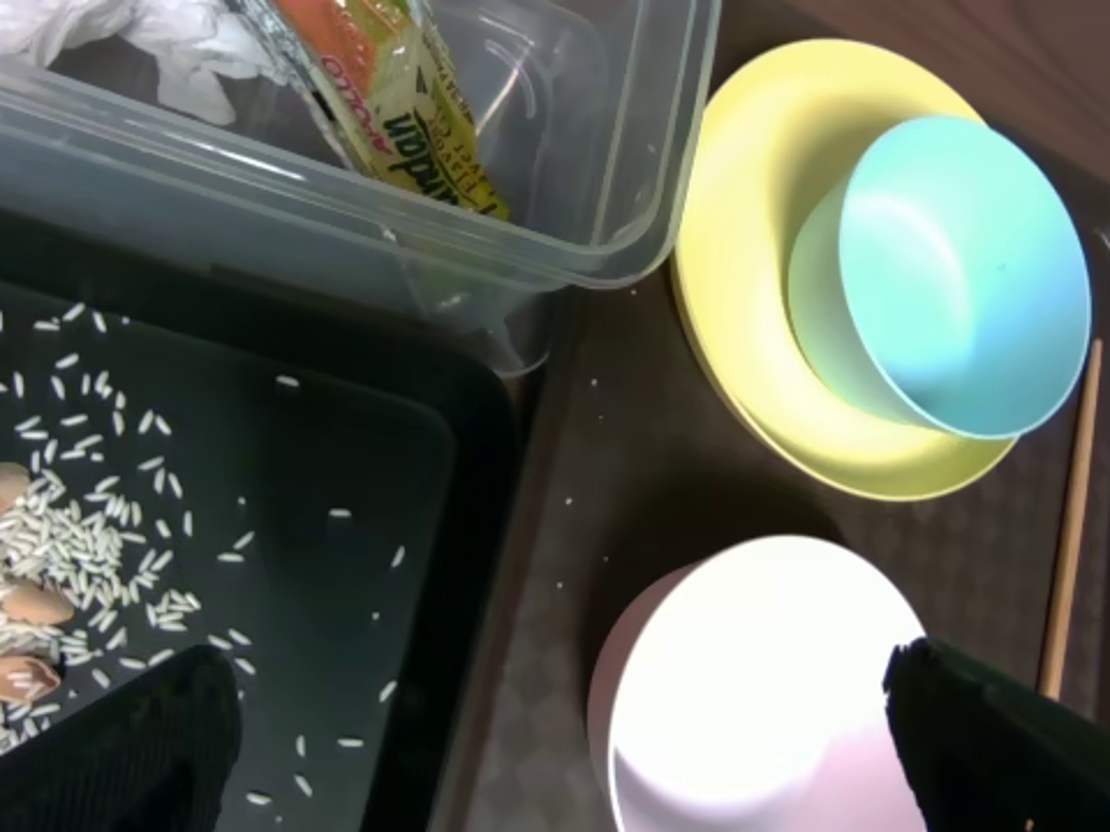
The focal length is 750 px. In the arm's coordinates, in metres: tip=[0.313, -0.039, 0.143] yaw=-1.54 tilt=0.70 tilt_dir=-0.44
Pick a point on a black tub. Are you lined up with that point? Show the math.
Black tub: at (345, 509)
Going straight down, the gripper lands at: (381, 595)
Error right in the picture ≈ -0.011 m
Error up in the picture ≈ 0.025 m
Picture right, in the arm's axes = (cos(yaw), sin(yaw)) = (cos(-1.54), sin(-1.54)) = (0.031, -1.000)
Picture up, in the arm's axes = (-sin(yaw), cos(yaw)) = (1.000, 0.031)
Move = error right × picture right + error up × picture up = -0.011 × (0.031, -1.000) + 0.025 × (1.000, 0.031) = (0.025, 0.012) m
Goal = tip + move = (0.313, -0.039) + (0.025, 0.012) = (0.338, -0.027) m
Length of the move = √(0.025² + 0.012²) = 0.028 m
Lined up (within 0.02 m)? 0.028 ≥ 0.02, so no
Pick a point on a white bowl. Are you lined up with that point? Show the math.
White bowl: at (761, 671)
Going straight down, the gripper lands at: (381, 595)
Error right in the picture ≈ 0.134 m
Error up in the picture ≈ -0.028 m
Picture right, in the arm's axes = (cos(yaw), sin(yaw)) = (cos(-1.54), sin(-1.54)) = (0.031, -1.000)
Picture up, in the arm's axes = (-sin(yaw), cos(yaw)) = (1.000, 0.031)
Move = error right × picture right + error up × picture up = 0.134 × (0.031, -1.000) + (-0.028) × (1.000, 0.031) = (-0.024, -0.135) m
Goal = tip + move = (0.313, -0.039) + (-0.024, -0.135) = (0.289, -0.174) m
Length of the move = √((-0.024)² + (-0.135)²) = 0.137 m
Lined up (within 0.02 m)? 0.137 ≥ 0.02, so no
